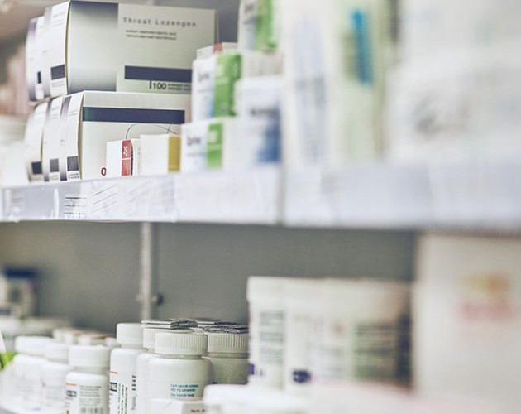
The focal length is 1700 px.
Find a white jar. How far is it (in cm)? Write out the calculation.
Pixel: (298, 333)
Endpoints: (295, 392), (302, 279)
Apparent size = sqrt((302 - 295)^2 + (392 - 279)^2) = 113 px
Actual size ≈ 7.6 cm
Depth = focal length * actual size / apparent size = 1700 * 7.6 / 113 = 114.3 cm
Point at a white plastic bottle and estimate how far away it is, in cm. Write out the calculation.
Pixel: (266, 330)
Endpoints: (265, 276), (267, 386)
Apparent size = sqrt((267 - 265)^2 + (386 - 276)^2) = 110 px
Actual size ≈ 7.5 cm
Depth = focal length * actual size / apparent size = 1700 * 7.5 / 110 = 115.9 cm
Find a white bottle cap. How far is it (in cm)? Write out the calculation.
Pixel: (180, 343)
Endpoints: (155, 342), (207, 344)
Apparent size = sqrt((207 - 155)^2 + (344 - 342)^2) = 52 px
Actual size ≈ 4.2 cm
Depth = focal length * actual size / apparent size = 1700 * 4.2 / 52 = 137.3 cm
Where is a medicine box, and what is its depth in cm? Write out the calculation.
Pixel: (113, 126)
Endpoints: (62, 147), (188, 96)
Apparent size = sqrt((188 - 62)^2 + (147 - 96)^2) = 136 px
Actual size ≈ 11.9 cm
Depth = focal length * actual size / apparent size = 1700 * 11.9 / 136 = 148.8 cm
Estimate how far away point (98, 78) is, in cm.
151.3
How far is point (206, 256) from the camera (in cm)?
165.1
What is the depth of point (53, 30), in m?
1.54
